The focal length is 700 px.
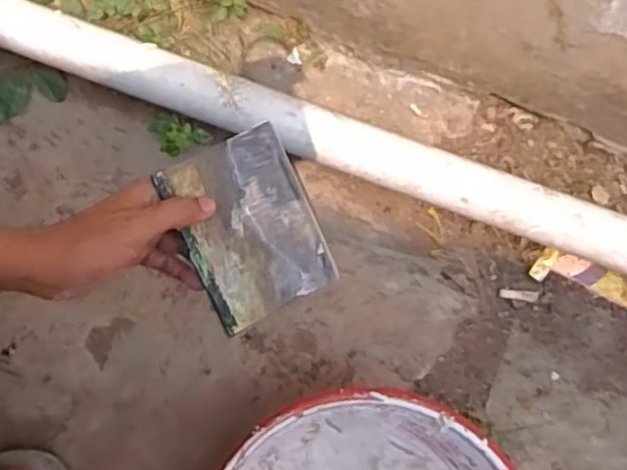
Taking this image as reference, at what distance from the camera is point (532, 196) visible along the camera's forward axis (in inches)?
24.06

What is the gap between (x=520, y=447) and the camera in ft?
2.088

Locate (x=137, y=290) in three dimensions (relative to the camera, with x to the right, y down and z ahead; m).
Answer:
(-0.164, 0.052, 0.637)

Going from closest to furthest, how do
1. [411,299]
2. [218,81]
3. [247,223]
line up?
[247,223] → [218,81] → [411,299]

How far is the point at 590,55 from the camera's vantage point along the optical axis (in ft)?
1.912

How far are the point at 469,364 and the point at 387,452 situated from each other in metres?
0.115

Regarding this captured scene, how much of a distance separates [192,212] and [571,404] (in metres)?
0.408

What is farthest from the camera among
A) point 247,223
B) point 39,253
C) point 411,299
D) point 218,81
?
point 411,299

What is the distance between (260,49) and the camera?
70.2 cm

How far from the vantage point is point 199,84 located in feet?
1.934

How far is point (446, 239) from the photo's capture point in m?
0.669

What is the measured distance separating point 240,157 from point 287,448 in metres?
0.262

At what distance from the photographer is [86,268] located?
0.409 metres

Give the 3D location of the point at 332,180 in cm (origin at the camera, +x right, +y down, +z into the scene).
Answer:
(1.7, -5.3, 67.6)

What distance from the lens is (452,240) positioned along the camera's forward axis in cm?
67.2

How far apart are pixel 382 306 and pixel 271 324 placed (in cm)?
10.3

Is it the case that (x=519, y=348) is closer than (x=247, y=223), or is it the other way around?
(x=247, y=223)

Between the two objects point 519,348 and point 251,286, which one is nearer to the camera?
point 251,286

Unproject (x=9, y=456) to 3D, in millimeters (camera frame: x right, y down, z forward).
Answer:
(-257, 188, 571)

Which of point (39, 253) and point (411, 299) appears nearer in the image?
point (39, 253)

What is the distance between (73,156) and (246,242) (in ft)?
0.903

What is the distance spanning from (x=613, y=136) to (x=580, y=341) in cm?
19.2

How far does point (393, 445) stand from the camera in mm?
595
